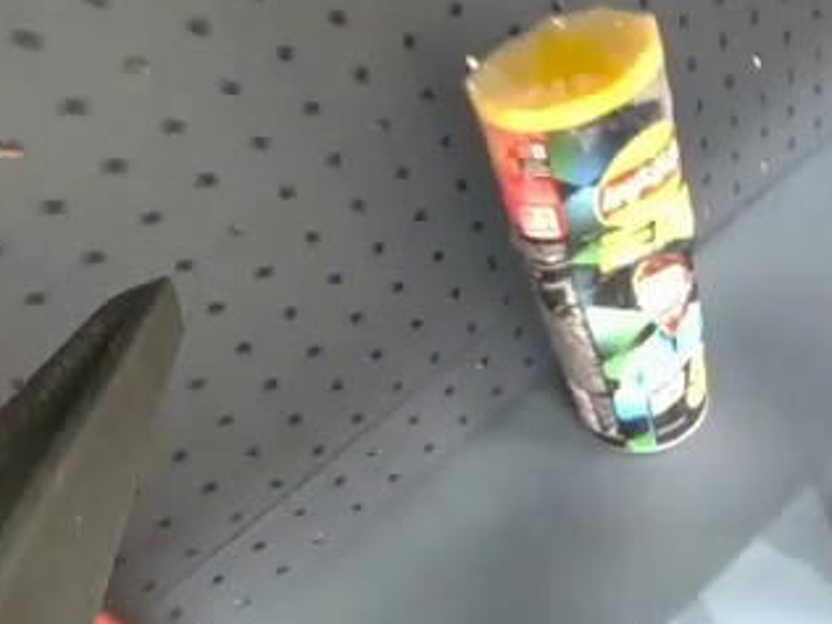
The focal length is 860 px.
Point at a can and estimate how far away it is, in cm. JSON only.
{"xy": [570, 93], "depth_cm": 29.6}
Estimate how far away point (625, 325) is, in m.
0.38
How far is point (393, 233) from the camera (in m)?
0.38
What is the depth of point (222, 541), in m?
0.41
